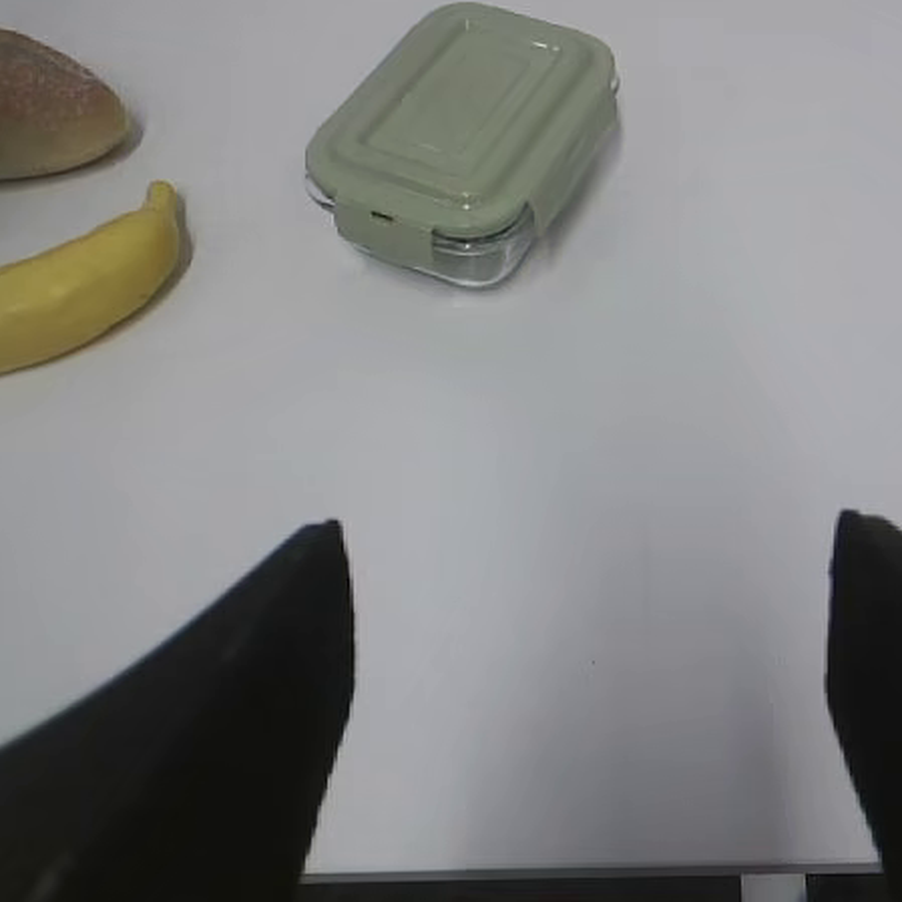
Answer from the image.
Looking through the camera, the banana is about 39.2 cm away.
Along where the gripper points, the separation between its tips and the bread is 36.6 cm.
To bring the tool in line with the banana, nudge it left.
